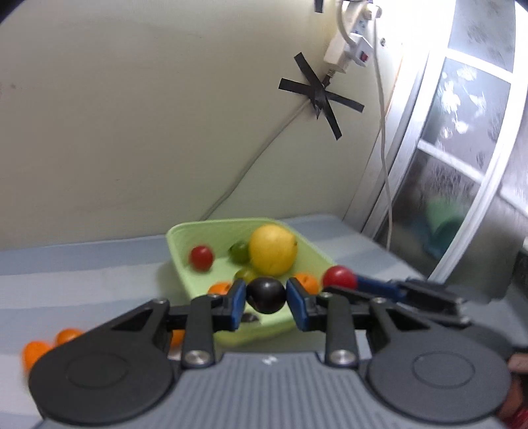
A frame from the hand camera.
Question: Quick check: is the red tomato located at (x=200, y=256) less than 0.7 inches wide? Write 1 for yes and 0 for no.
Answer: 0

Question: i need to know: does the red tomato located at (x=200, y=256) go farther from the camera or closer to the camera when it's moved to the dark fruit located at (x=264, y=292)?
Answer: closer

